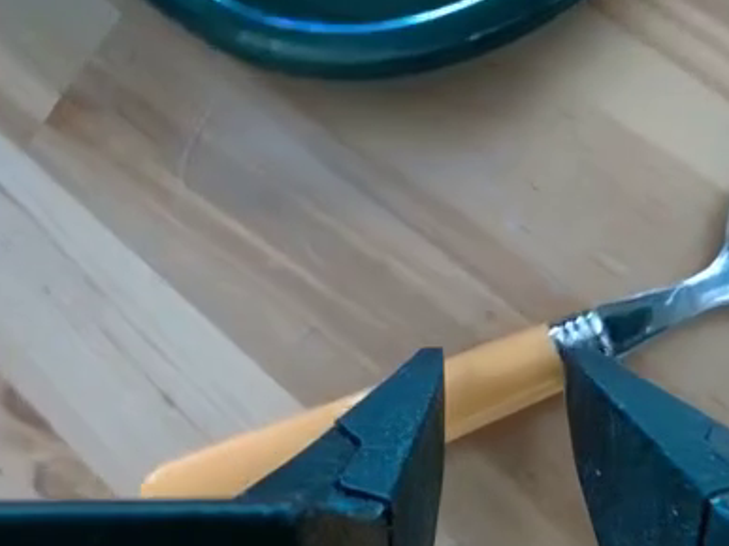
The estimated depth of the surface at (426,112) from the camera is 13.6 cm.
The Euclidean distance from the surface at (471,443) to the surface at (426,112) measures 7.2 cm.
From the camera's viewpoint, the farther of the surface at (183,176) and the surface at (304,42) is the surface at (183,176).
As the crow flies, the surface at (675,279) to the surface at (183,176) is 11.5 cm.
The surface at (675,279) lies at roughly 11.5 cm from the camera.
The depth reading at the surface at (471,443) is 12.5 cm.
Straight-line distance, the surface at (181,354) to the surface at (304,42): 7.6 cm.
